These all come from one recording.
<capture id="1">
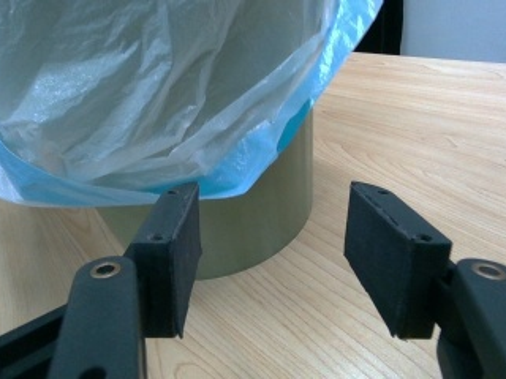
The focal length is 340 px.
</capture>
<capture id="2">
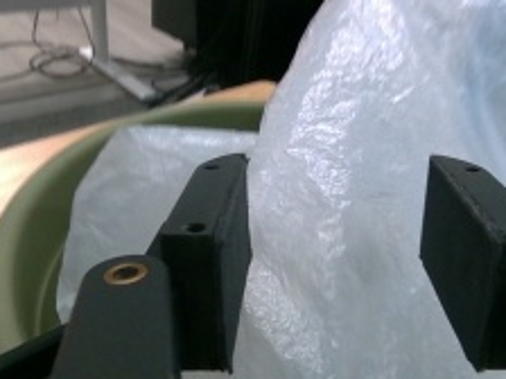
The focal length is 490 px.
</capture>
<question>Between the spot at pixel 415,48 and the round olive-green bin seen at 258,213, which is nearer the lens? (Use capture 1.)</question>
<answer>round olive-green bin seen at 258,213</answer>
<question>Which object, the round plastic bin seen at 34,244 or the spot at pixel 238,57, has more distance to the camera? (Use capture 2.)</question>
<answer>spot at pixel 238,57</answer>
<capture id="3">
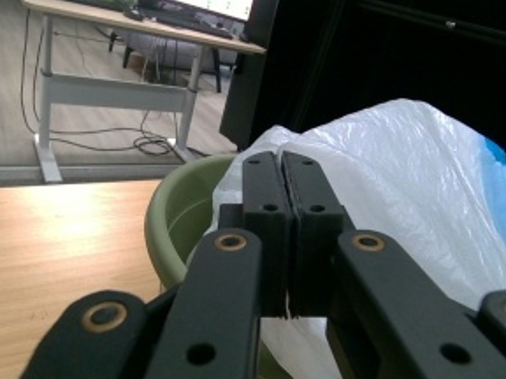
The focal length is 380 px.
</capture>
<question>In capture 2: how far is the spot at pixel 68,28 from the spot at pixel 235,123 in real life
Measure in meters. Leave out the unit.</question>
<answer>2.377</answer>
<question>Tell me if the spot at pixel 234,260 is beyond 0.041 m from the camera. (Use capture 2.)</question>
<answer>Yes.</answer>
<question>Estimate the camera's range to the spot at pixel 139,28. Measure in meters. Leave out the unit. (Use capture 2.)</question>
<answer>2.547</answer>
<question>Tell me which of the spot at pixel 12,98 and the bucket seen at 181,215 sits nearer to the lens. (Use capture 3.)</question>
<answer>bucket seen at 181,215</answer>
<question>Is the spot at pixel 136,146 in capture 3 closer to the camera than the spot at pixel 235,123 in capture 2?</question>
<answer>No.</answer>
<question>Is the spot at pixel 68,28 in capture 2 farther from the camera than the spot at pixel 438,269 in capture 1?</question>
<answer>Yes.</answer>
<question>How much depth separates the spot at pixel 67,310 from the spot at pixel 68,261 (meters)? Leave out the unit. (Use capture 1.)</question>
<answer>0.216</answer>
